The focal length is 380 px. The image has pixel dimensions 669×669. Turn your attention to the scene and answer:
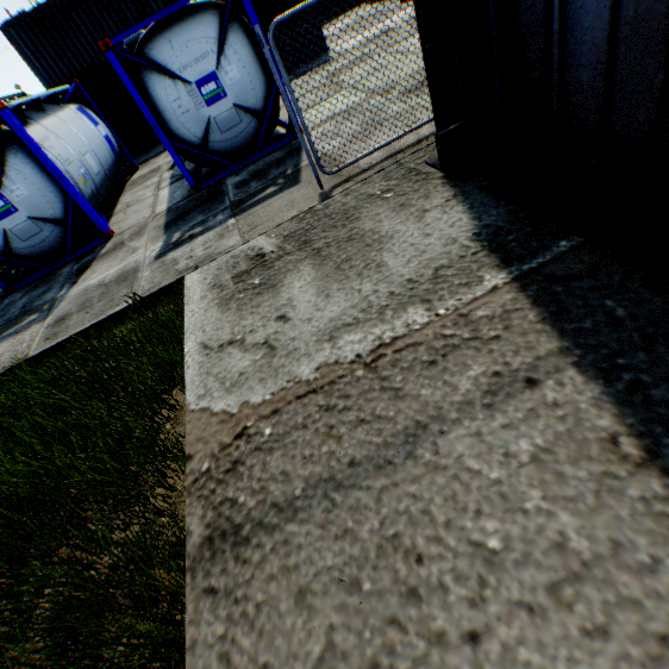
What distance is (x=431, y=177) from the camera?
4018mm

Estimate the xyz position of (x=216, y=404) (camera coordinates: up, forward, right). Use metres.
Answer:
(-0.52, 2.80, -0.88)

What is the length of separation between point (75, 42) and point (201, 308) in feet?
70.0

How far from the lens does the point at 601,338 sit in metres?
2.06

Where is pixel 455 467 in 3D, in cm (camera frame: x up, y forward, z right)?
(-65, 186, 59)

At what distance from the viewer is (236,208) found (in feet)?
23.3

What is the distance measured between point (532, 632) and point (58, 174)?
34.0ft

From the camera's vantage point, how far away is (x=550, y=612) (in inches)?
54.5

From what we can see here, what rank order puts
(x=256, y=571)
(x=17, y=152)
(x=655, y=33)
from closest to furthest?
1. (x=256, y=571)
2. (x=655, y=33)
3. (x=17, y=152)

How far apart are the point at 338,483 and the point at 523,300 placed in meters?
1.59

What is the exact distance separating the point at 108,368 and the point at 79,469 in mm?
1305

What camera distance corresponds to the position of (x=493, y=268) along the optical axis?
8.98ft

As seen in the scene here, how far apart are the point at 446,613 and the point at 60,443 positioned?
389 centimetres

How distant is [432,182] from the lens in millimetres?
3937

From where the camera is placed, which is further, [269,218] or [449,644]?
[269,218]

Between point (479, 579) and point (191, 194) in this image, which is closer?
point (479, 579)

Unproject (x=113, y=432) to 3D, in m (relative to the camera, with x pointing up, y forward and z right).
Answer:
(-0.98, 3.72, -2.20)

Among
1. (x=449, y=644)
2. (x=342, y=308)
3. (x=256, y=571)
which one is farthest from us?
(x=342, y=308)

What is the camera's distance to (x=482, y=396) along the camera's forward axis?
6.80 ft

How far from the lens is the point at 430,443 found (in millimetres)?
1992

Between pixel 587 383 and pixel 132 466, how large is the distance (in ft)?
11.8

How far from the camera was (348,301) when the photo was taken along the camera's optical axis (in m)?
3.08

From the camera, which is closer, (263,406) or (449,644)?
(449,644)
